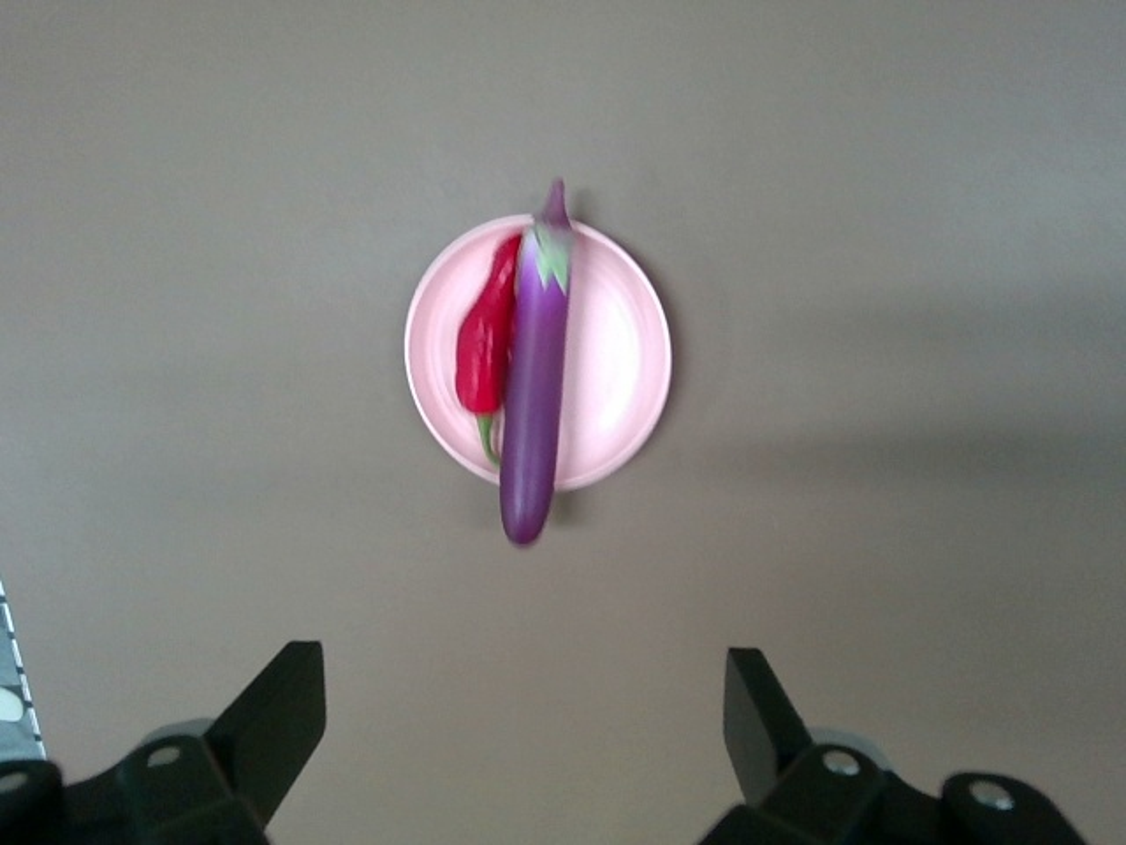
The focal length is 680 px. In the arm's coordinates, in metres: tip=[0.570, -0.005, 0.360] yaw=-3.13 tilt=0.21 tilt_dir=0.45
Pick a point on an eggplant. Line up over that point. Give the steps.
Eggplant: at (533, 391)
Spot straight below the gripper: (643, 433)
Offset right in the image ≈ -0.071 m
Offset up in the image ≈ 0.035 m
Image right, in the arm's axes = (cos(yaw), sin(yaw)) = (cos(-3.13), sin(-3.13)) = (-1.000, -0.012)
Image up, in the arm's axes = (-sin(yaw), cos(yaw)) = (0.012, -1.000)
Move = offset right * image right + offset up * image up = -0.071 * (-1.000, -0.012) + 0.035 * (0.012, -1.000) = (0.071, -0.034) m
Goal = tip + move = (0.570, -0.005) + (0.071, -0.034) = (0.641, -0.039) m
Distance to move = sqrt(0.071^2 + (-0.034)^2) = 0.079 m
Lined up already (within 0.02 m)? 0.079 >= 0.02, so no
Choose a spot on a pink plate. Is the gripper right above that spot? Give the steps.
Pink plate: at (620, 351)
Spot straight below the gripper: (643, 433)
Offset right in the image ≈ -0.018 m
Offset up in the image ≈ 0.058 m
Image right, in the arm's axes = (cos(yaw), sin(yaw)) = (cos(-3.13), sin(-3.13)) = (-1.000, -0.012)
Image up, in the arm's axes = (-sin(yaw), cos(yaw)) = (0.012, -1.000)
Move = offset right * image right + offset up * image up = -0.018 * (-1.000, -0.012) + 0.058 * (0.012, -1.000) = (0.019, -0.058) m
Goal = tip + move = (0.570, -0.005) + (0.019, -0.058) = (0.589, -0.063) m
Distance to move = sqrt(0.019^2 + (-0.058)^2) = 0.061 m
Lined up (within 0.02 m)? 0.061 >= 0.02, so no
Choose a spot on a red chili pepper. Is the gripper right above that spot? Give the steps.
Red chili pepper: at (486, 330)
Spot straight below the gripper: (643, 433)
Offset right in the image ≈ -0.107 m
Offset up in the image ≈ 0.076 m
Image right, in the arm's axes = (cos(yaw), sin(yaw)) = (cos(-3.13), sin(-3.13)) = (-1.000, -0.012)
Image up, in the arm's axes = (-sin(yaw), cos(yaw)) = (0.012, -1.000)
Move = offset right * image right + offset up * image up = -0.107 * (-1.000, -0.012) + 0.076 * (0.012, -1.000) = (0.108, -0.075) m
Goal = tip + move = (0.570, -0.005) + (0.108, -0.075) = (0.678, -0.080) m
Distance to move = sqrt(0.108^2 + (-0.075)^2) = 0.131 m
Lined up (within 0.02 m)? 0.131 >= 0.02, so no
